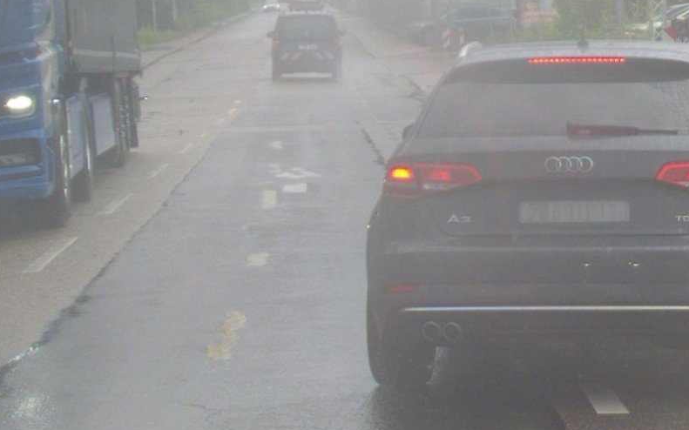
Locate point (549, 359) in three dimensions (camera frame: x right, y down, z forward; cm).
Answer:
(78, 54, 1129)

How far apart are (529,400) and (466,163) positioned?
93 centimetres

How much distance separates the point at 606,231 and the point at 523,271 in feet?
1.16

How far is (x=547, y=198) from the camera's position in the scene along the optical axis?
11.4 metres

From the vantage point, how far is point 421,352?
11.5 metres

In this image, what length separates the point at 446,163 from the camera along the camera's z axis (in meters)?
11.4

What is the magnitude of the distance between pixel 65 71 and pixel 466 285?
1182 centimetres

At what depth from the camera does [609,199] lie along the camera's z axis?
11.4m

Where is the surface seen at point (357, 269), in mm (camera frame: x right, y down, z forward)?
(51, 205, 11374)

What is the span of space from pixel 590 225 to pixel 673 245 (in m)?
0.33

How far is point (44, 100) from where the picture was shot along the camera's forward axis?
22.8m

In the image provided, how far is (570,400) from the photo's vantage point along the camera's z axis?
445 inches

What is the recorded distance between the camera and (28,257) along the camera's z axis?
2028 cm

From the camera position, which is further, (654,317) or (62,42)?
(62,42)

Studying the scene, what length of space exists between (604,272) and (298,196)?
1203 millimetres

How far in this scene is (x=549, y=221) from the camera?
11.5 meters

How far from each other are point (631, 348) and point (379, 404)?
3.24 feet

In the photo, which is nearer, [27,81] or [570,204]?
[570,204]

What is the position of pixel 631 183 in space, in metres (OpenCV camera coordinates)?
(1.08, -0.12, 11.23)

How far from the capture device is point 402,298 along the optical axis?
11466mm

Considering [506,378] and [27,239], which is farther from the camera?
[27,239]
